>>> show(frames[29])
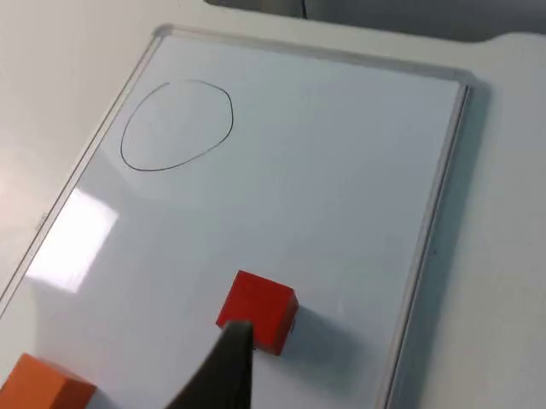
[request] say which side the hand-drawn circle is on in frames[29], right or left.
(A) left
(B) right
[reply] (A) left
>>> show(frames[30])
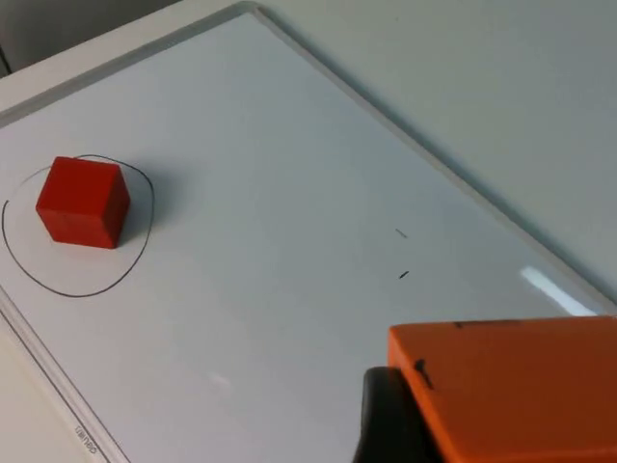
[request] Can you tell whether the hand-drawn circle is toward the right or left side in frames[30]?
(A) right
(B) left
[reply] (B) left
